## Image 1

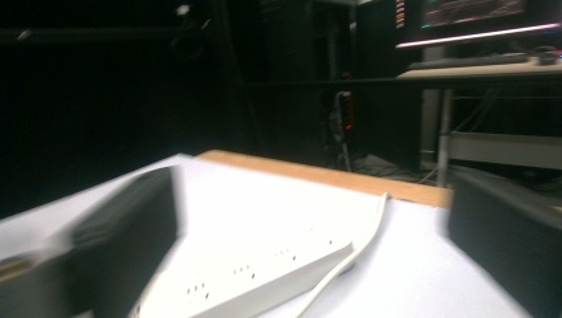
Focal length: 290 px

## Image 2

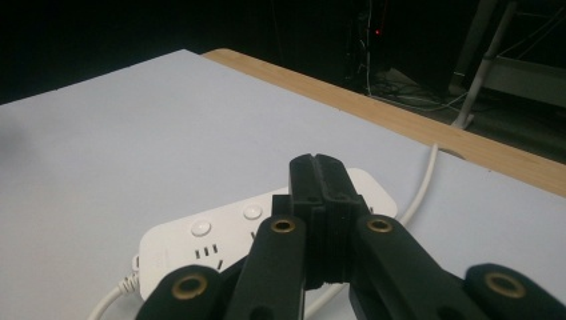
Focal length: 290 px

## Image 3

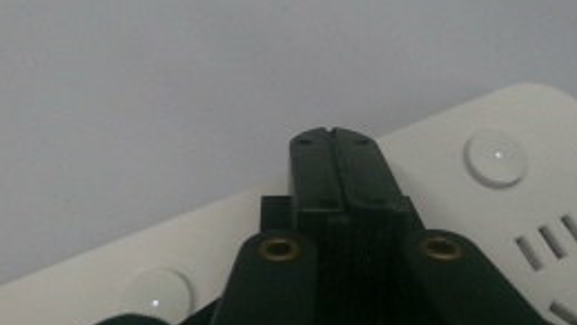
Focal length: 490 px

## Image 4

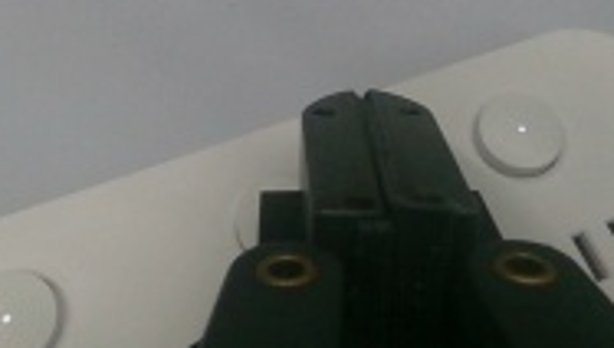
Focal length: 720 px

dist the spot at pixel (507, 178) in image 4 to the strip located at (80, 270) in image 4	0.2 feet
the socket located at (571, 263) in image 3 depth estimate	0.4 feet
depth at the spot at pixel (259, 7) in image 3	0.6 feet
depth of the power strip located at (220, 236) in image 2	0.7 feet
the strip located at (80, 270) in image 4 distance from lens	0.4 feet
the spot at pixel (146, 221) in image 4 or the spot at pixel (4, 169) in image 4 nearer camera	the spot at pixel (146, 221) in image 4
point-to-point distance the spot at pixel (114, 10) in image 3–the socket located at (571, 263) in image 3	0.5 feet
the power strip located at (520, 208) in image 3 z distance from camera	0.4 feet
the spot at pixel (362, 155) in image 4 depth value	0.3 feet
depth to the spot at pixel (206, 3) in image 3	0.6 feet
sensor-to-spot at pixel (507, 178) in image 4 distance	0.4 feet
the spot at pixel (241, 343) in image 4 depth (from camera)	0.2 feet
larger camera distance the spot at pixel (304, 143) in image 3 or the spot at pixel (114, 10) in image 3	the spot at pixel (114, 10) in image 3
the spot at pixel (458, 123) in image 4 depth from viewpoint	0.4 feet
